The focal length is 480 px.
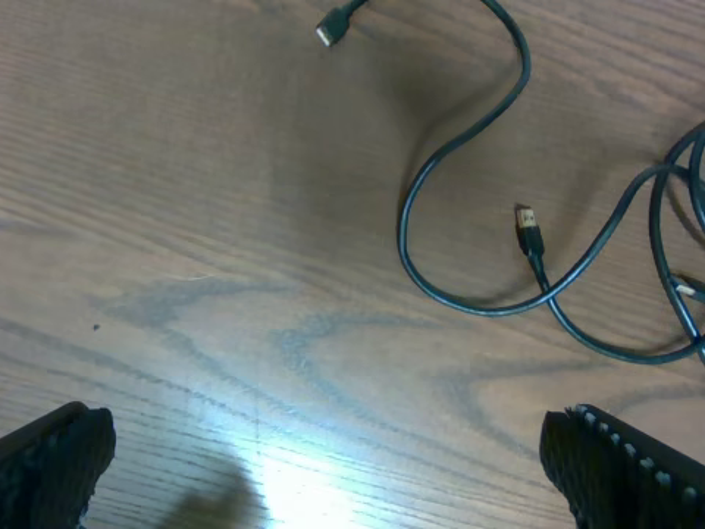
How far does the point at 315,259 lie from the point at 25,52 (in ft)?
0.803

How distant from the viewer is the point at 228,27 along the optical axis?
0.328 meters

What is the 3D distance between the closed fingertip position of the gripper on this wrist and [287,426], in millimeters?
226

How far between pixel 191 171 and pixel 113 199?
55 mm

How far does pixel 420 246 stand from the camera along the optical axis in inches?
12.76

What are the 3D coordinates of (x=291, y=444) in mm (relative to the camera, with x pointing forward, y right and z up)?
(305, -40, -116)

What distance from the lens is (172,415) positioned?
0.301 meters

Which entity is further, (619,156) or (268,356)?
(619,156)

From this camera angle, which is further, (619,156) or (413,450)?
(619,156)

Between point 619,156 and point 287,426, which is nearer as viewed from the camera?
point 287,426

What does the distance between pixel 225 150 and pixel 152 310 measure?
0.384 ft

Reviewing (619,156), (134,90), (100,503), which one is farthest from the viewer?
(619,156)

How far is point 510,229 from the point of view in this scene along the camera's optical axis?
1.083ft

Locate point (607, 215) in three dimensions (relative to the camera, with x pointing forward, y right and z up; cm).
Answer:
(33.7, 17.6, 3.4)

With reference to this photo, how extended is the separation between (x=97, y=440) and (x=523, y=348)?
0.285m

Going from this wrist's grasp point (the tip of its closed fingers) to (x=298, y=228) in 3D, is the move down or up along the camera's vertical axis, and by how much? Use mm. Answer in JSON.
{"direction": "up", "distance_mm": 58}

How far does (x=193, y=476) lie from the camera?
11.76 inches

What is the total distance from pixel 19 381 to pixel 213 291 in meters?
0.136

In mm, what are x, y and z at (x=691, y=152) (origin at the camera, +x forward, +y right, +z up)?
(342, 237, 79)

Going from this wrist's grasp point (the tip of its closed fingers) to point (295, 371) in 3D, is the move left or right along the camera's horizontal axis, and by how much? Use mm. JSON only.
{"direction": "left", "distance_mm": 32}

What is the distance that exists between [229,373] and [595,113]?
31.0cm

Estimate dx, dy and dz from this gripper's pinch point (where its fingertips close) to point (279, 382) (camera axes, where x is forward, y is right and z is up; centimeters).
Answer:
(21.3, -4.3, -4.3)

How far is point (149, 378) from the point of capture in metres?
0.302

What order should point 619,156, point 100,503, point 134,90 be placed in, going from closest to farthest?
point 100,503
point 134,90
point 619,156

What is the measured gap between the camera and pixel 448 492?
1.019ft

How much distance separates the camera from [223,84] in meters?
0.324

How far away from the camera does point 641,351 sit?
0.329 meters
